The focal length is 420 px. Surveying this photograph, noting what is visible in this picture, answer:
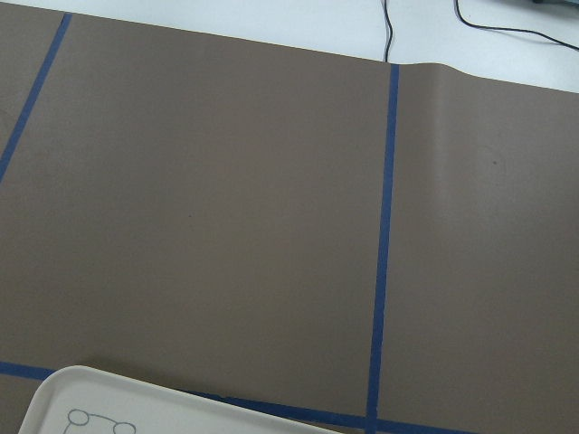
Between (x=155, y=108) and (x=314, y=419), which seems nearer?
(x=314, y=419)

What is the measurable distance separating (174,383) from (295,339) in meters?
0.115

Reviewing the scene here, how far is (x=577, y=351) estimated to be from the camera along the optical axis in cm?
40.6

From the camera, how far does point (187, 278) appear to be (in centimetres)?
40.9

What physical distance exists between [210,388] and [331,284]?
0.147m

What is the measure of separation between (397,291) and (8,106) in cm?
46.2

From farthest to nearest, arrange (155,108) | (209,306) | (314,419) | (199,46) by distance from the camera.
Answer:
(199,46) → (155,108) → (209,306) → (314,419)

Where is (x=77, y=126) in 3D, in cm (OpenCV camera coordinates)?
(-23.2, -10.2, 45.8)

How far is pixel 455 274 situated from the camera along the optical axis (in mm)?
426

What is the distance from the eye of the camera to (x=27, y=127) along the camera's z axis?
45.4 centimetres

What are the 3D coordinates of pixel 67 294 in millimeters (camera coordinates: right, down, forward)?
(-210, 71, 397)

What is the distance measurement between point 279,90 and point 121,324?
0.302m

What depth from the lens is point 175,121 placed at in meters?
0.467

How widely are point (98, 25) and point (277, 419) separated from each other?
1.588 ft

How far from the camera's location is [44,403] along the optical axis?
1.180 ft

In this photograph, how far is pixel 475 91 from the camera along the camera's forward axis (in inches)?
19.84

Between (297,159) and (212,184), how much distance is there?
96 millimetres

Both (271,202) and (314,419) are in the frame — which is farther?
(271,202)

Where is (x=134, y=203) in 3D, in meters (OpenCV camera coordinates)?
(-0.160, -0.016, 0.432)

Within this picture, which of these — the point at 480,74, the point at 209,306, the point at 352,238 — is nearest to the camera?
the point at 209,306

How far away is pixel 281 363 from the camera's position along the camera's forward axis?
387 millimetres

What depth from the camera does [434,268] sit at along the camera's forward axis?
0.427 m

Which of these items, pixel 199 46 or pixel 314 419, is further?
pixel 199 46
